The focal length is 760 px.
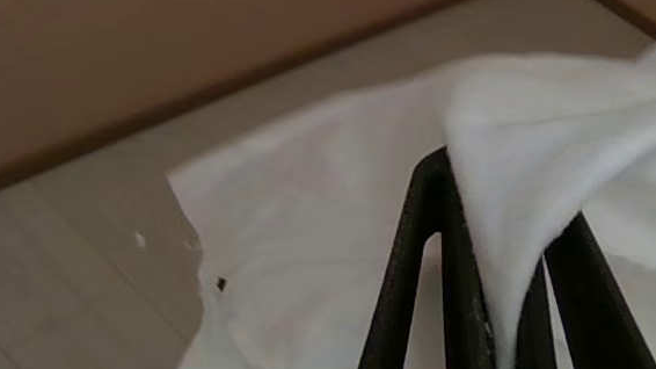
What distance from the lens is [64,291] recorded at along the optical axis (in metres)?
1.150

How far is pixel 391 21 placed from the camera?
182.3cm

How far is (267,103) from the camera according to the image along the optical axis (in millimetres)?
1555

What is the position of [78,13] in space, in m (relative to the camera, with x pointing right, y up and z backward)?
(-0.361, 0.250, -1.154)

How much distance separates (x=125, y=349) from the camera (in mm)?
1099

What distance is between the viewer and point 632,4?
2.189m

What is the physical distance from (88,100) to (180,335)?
0.421 meters

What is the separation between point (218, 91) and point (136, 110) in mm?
187

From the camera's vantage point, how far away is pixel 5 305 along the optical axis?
1.114 m

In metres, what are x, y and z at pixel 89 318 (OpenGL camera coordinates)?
(-0.339, -0.193, -1.126)

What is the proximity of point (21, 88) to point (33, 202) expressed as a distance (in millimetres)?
192

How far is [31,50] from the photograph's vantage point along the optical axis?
1138 millimetres

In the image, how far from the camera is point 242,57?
1.497 metres

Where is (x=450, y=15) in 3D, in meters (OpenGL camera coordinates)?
(0.326, 0.447, -1.983)

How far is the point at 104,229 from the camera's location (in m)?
1.244
